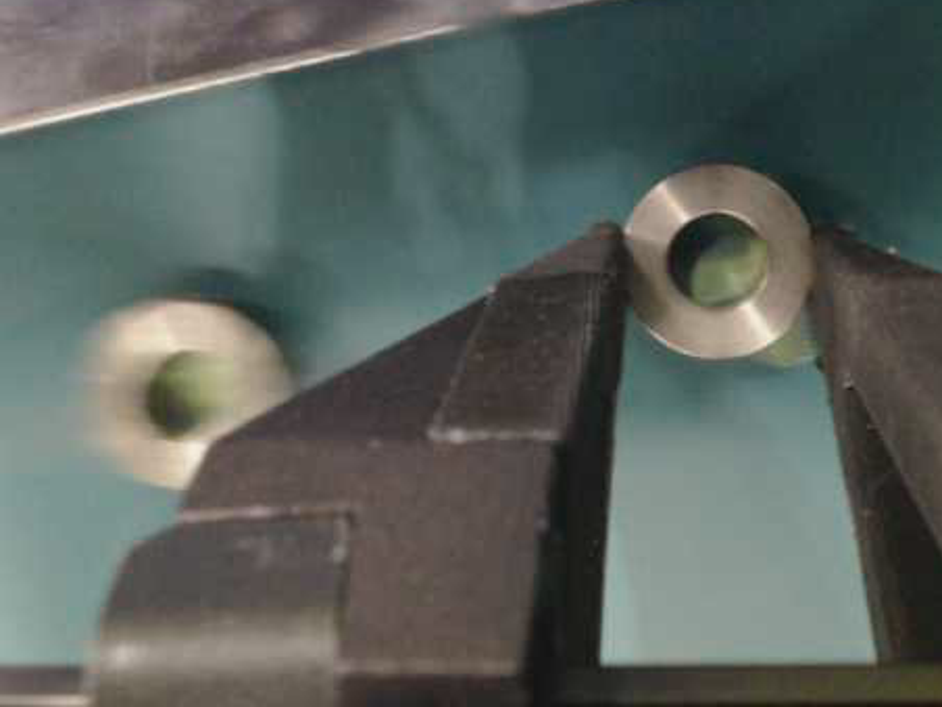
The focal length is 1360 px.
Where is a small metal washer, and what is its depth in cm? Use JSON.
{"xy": [742, 330], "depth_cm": 15.3}
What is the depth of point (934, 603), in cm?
11.9
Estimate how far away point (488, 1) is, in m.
0.159
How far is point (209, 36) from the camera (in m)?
0.154
